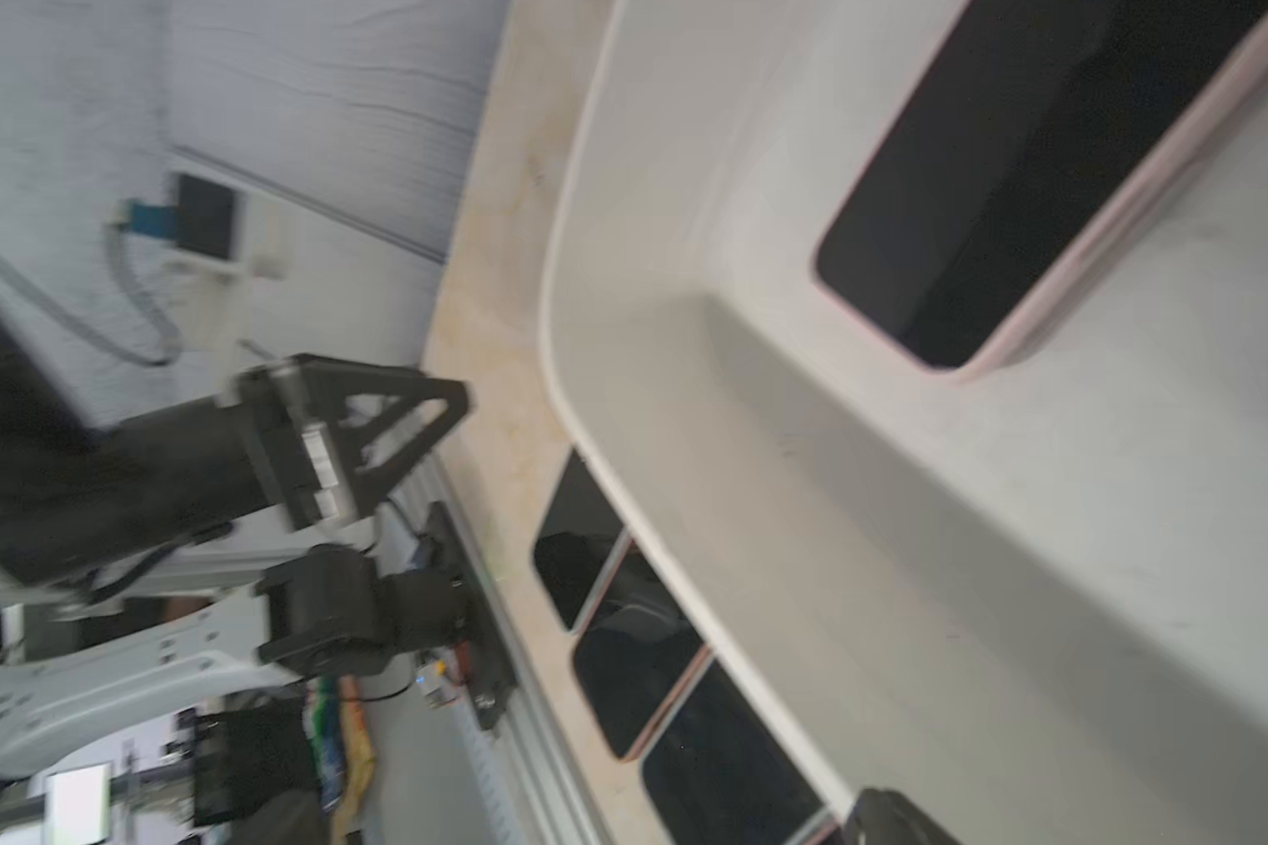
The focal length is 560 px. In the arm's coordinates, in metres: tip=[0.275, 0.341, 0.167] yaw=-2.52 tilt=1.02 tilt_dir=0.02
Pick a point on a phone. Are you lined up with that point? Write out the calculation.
Phone: at (1102, 55)
Going straight down, the gripper lands at: (894, 685)
Offset right in the image ≈ 0.041 m
Offset up in the image ≈ 0.159 m
Image right, in the arm's axes = (cos(yaw), sin(yaw)) = (cos(-2.52), sin(-2.52)) = (-0.813, -0.582)
Image up, in the arm's axes = (-sin(yaw), cos(yaw)) = (0.582, -0.813)
Move = offset right × image right + offset up × image up = 0.041 × (-0.813, -0.582) + 0.159 × (0.582, -0.813) = (0.059, -0.153) m
Target = tip + move = (0.275, 0.341) + (0.059, -0.153) = (0.334, 0.188) m
Distance to move = √(0.059² + (-0.153)²) = 0.164 m
Lined up (within 0.02 m)? 0.164 ≥ 0.02, so no
